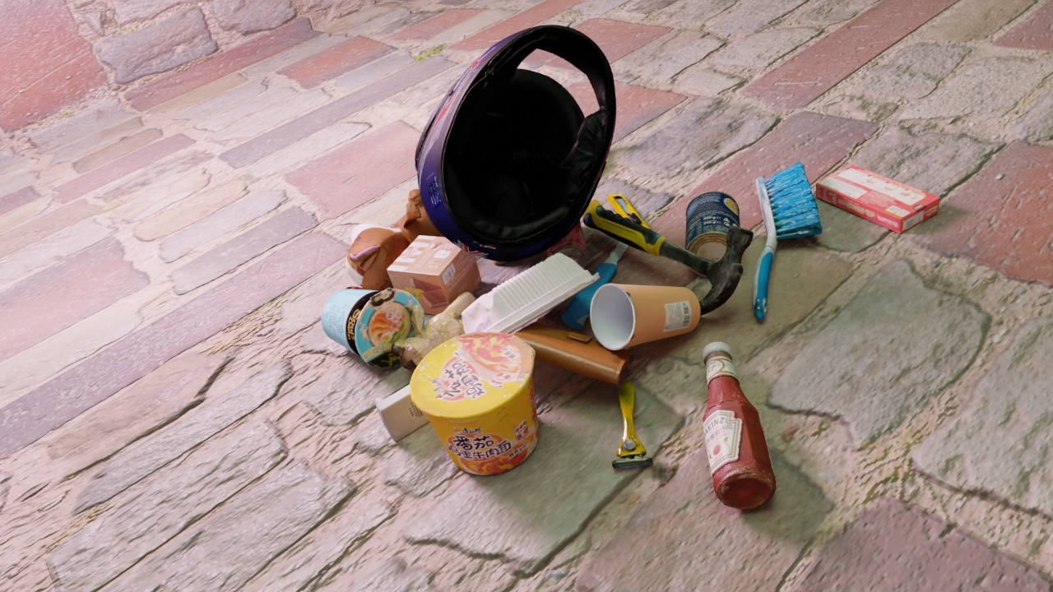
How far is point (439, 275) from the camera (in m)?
1.081
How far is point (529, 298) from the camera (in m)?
0.933
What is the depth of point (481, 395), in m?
0.787
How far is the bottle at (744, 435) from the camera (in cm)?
78.6
